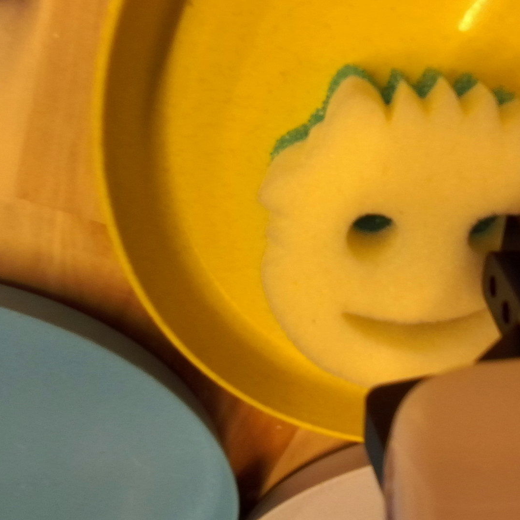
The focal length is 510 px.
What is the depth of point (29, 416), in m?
0.226
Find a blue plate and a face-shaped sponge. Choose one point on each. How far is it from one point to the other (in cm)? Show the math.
Blue plate: at (39, 425), depth ~ 22.9 cm
Face-shaped sponge: at (385, 190), depth ~ 14.2 cm
Offset in the image plane ~ 17.4 cm
Depth offset = 22.9 - 14.2 = 8.7 cm
Distance = sqrt(offset in the image plane**2 + depth offset**2) = sqrt(17.4**2 + 8.7**2) = 19.5 cm
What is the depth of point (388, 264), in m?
0.152
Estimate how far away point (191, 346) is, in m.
0.186
